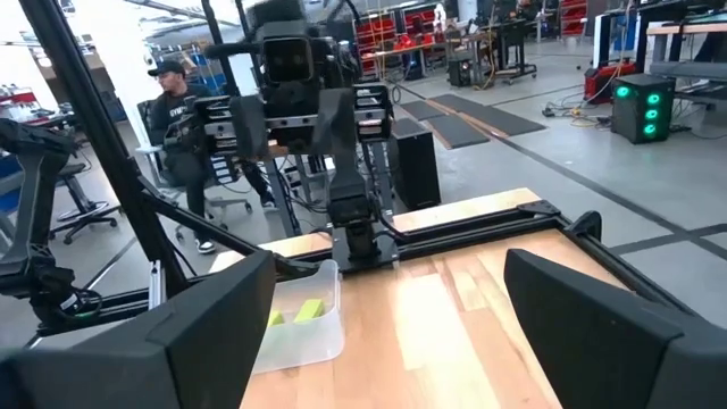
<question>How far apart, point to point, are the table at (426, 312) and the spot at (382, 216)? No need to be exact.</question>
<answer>0.2m.</answer>
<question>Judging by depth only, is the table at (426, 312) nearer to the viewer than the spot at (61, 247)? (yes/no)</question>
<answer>Yes.</answer>
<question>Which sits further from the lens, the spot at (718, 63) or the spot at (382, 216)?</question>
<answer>The spot at (718, 63).</answer>
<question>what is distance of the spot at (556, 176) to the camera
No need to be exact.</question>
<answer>2.8m.</answer>
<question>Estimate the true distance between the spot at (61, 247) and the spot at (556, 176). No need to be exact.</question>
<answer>4.2m.</answer>
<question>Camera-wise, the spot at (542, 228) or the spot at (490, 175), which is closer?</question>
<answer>The spot at (542, 228).</answer>
